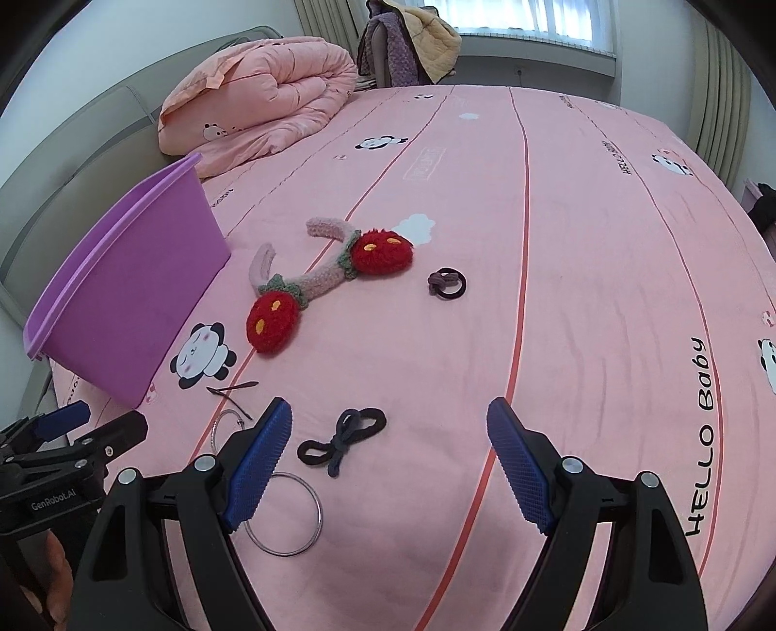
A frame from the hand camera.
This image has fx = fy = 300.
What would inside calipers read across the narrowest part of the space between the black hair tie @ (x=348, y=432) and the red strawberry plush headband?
0.096 m.
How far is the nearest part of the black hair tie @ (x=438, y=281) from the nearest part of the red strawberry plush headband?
0.030 m.
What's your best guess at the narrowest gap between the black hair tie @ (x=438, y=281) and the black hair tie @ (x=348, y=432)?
0.127 m.
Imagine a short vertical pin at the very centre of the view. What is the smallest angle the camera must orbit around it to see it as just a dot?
40 degrees.
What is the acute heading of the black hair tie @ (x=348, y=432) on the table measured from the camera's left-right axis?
34 degrees.
